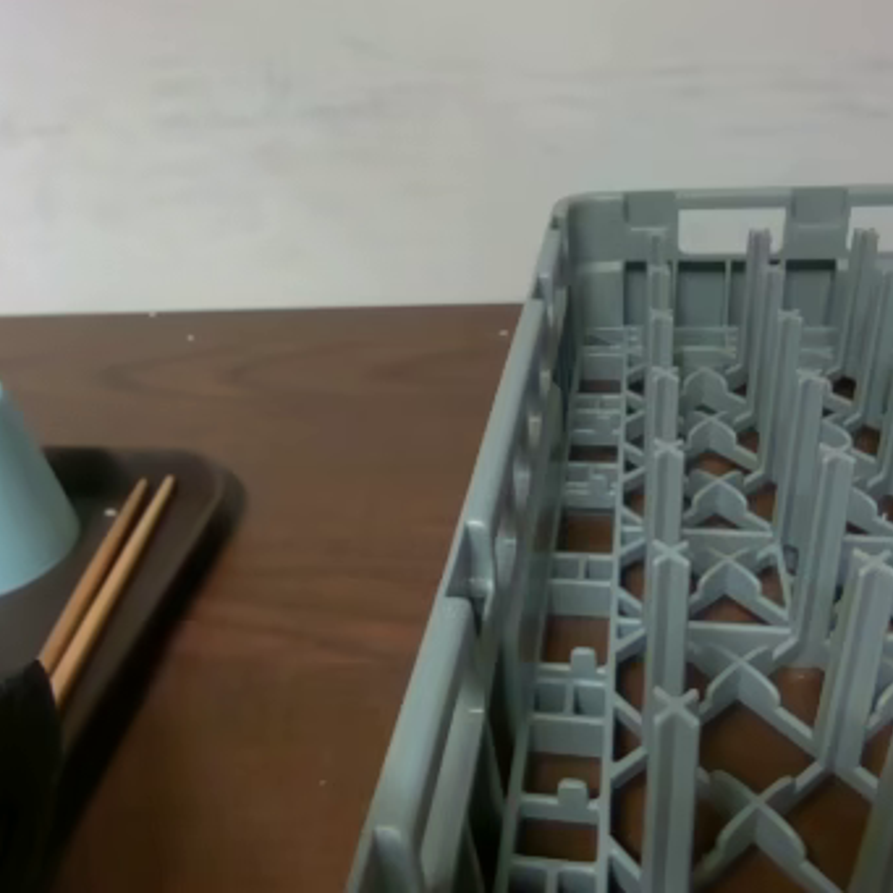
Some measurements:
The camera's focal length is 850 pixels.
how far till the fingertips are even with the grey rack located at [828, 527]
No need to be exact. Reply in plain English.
That'd be 17 cm.
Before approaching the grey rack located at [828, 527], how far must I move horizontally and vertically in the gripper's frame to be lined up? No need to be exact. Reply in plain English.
Go 12 cm right and 8 cm down.
